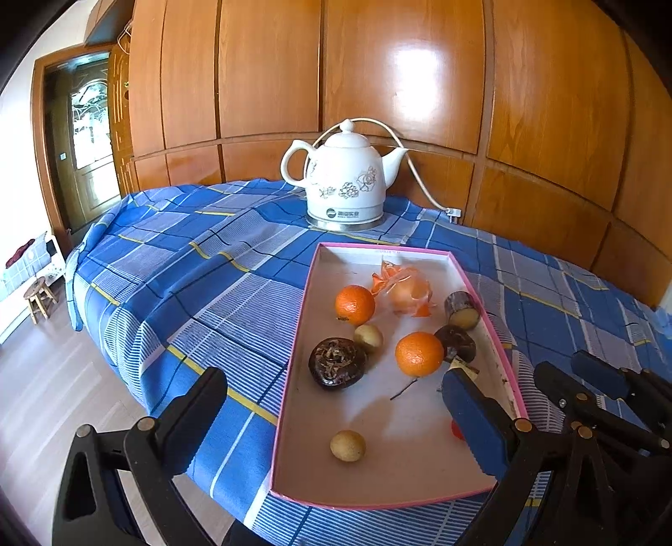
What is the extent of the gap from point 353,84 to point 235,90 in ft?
1.234

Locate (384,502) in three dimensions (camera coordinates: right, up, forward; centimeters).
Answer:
(3.4, -13.8, 12.7)

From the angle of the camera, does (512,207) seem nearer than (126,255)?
No

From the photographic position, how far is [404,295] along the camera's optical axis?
0.246 meters

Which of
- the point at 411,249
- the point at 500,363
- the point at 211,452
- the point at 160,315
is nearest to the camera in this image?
the point at 211,452

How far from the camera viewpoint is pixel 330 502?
4.97 inches

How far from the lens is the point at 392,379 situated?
20.9cm

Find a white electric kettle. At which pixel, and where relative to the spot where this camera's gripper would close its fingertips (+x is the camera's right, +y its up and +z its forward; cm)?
[345,178], offset (1.9, 22.2, 26.3)

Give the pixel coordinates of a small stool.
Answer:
(38, 296)

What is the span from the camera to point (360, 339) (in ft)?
0.731

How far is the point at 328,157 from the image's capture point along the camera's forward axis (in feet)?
1.293

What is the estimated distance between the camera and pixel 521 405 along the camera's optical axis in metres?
0.151

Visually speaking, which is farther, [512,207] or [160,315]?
[512,207]

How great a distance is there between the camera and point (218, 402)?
0.089 metres

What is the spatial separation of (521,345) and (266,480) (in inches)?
11.78

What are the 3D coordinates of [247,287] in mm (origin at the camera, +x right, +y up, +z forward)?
(-110, 8, 315)

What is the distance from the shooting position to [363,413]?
18.5 centimetres

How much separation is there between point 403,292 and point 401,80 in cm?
48.9

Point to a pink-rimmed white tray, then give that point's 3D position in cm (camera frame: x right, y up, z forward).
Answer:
[420,474], at (6.1, -12.8, 14.2)

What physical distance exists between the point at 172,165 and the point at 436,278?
3.550 feet
